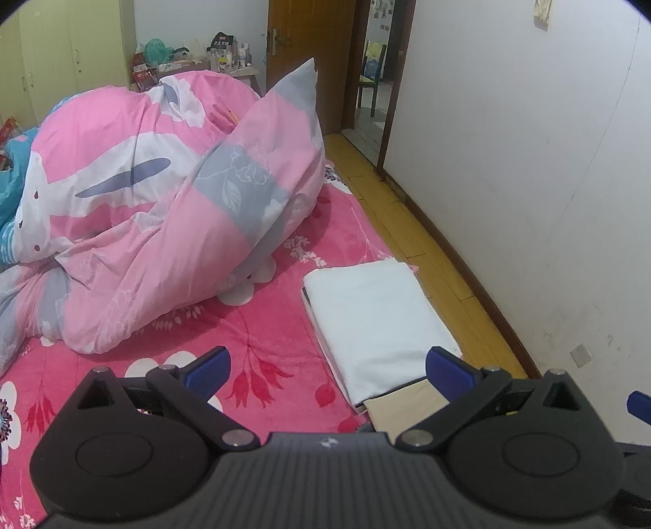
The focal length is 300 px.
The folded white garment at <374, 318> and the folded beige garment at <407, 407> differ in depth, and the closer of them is the folded beige garment.
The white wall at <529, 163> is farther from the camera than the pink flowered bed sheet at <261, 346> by 303 mm.
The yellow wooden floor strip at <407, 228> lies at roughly 1714 mm from the camera.
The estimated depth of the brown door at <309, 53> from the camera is 1770 mm.
